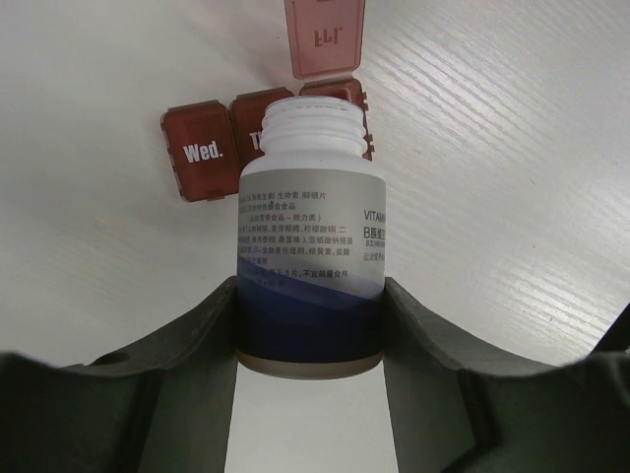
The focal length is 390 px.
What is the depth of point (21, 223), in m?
0.183
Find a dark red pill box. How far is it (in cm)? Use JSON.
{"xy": [198, 130], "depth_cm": 15.9}
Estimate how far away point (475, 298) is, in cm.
21.9
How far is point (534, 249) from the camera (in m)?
0.215
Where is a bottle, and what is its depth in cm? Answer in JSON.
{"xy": [311, 197], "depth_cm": 11.1}
